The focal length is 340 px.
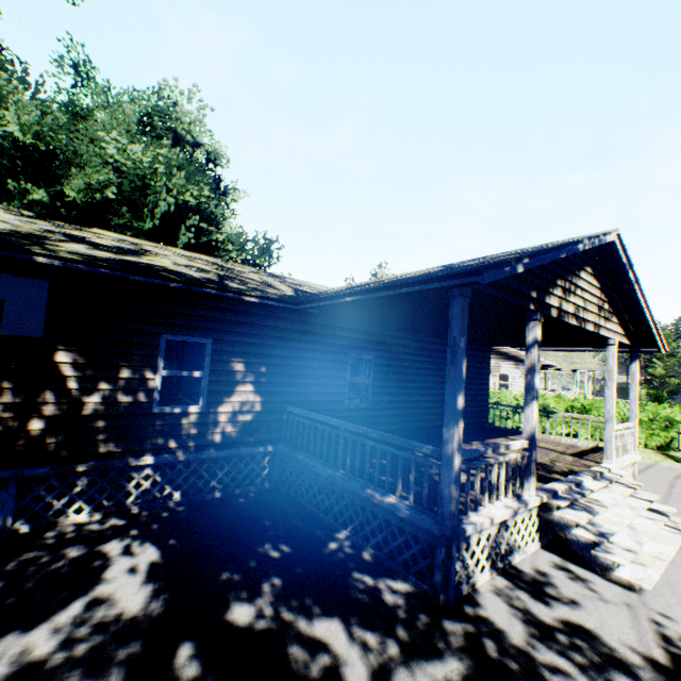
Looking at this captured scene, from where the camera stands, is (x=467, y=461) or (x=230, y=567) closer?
(x=230, y=567)

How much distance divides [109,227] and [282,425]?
969 inches

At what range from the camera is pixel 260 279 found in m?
10.2

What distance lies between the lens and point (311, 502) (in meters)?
7.83

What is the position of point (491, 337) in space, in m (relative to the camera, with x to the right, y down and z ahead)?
(5.09, -0.09, 11.50)

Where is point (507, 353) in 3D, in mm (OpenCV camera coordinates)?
(13892, 1110, 28406)

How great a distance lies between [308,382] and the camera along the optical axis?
30.1 feet

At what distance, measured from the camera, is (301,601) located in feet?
15.0

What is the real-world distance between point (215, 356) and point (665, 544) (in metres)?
9.96

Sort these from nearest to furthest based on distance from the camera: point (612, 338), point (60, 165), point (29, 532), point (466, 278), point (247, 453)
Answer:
point (466, 278) < point (29, 532) < point (247, 453) < point (612, 338) < point (60, 165)

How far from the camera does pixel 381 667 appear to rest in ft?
12.1

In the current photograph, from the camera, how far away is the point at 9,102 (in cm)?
1975

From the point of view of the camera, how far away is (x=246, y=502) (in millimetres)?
7566

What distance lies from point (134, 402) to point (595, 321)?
10.7 metres

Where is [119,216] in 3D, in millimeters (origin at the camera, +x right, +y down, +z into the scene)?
(-15796, -8868, 24359)

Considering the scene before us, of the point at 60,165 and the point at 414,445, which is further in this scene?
the point at 60,165

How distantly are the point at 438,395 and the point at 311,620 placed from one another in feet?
31.2

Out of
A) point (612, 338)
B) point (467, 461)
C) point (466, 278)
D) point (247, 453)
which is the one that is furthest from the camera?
point (612, 338)

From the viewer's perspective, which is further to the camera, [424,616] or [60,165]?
[60,165]

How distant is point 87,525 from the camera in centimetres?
612

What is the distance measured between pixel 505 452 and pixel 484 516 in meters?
5.57

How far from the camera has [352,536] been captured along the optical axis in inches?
246

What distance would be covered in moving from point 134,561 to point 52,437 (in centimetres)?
263
